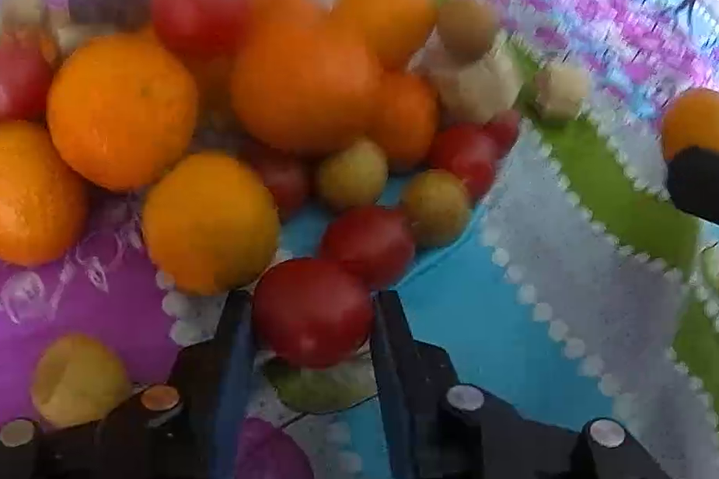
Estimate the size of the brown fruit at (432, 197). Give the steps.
True size ~ 2.4 cm
Edge pixels: (422, 173), (452, 241)
Size in the image = sqrt((452 - 422)**2 + (241 - 173)**2) = 74 px
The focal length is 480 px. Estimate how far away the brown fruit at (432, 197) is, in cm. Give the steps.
Depth = focal length * true size / size in the image = 480 * 2.4 / 74 = 15.6 cm
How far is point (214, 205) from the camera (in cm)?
11.4
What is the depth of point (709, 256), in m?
0.175
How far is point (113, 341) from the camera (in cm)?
12.0
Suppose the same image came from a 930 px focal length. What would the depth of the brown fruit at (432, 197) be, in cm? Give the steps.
Depth = focal length * true size / size in the image = 930 * 2.4 / 74 = 30.2 cm
